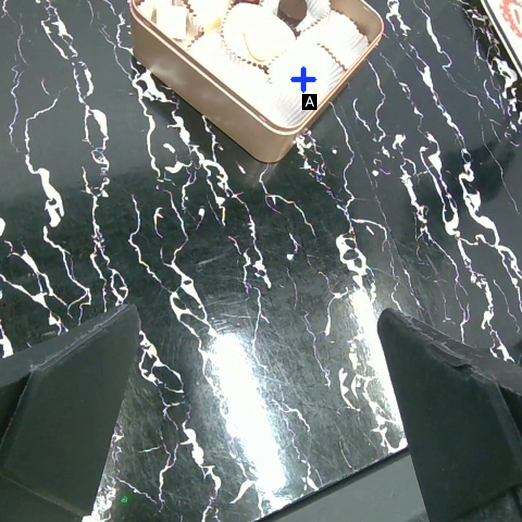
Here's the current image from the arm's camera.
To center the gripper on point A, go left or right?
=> Right
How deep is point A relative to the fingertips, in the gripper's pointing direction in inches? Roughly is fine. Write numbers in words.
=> Thirteen inches
